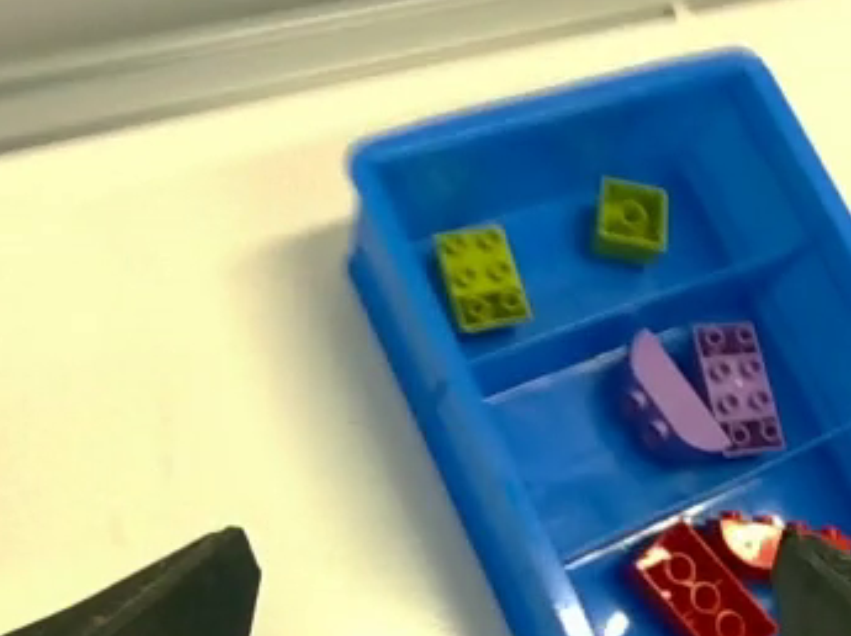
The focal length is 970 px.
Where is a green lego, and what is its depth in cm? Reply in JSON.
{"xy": [482, 282], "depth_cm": 43.1}
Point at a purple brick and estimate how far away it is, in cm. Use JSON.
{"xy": [728, 351], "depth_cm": 45.6}
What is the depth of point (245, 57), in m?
0.47
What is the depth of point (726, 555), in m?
0.41
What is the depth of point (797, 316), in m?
0.46
